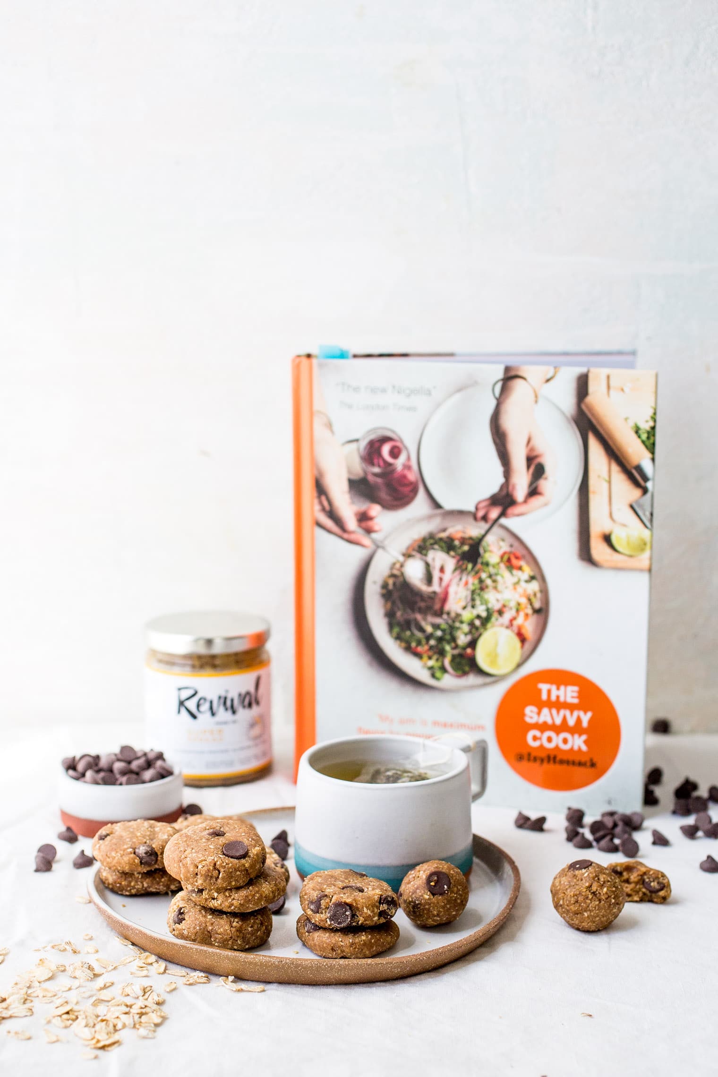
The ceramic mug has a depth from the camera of 67.9 centimeters.
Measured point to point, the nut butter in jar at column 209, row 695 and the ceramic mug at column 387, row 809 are 19.4 centimeters apart.
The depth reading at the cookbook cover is 82.2 centimeters.
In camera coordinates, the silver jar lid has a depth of 85.1 centimeters.
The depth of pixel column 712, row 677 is 96.0 centimeters.
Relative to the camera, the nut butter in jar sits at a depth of 84.1 centimeters.
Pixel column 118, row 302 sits 93.3 centimeters from the camera.
